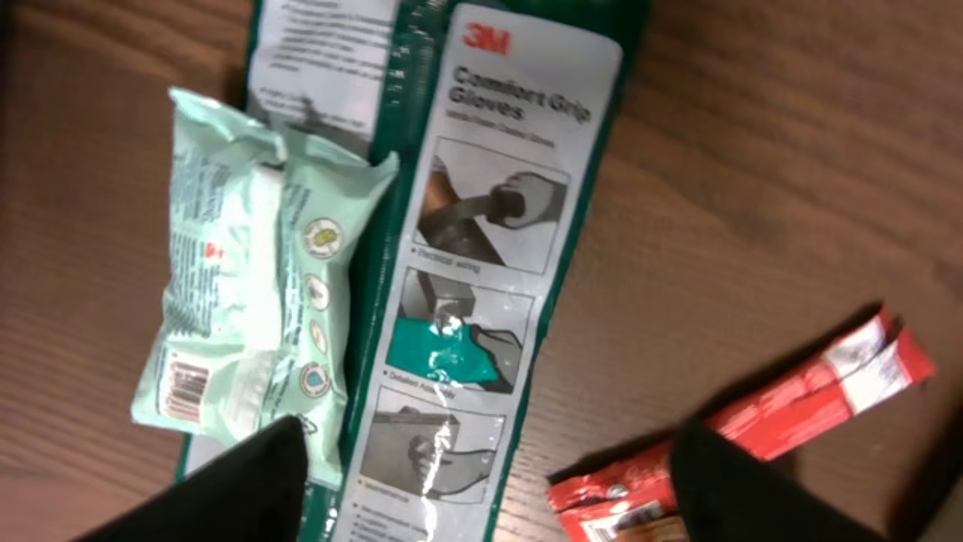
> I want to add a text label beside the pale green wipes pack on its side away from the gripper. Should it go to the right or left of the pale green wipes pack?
Left.
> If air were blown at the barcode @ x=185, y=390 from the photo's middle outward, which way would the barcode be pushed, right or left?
Left.
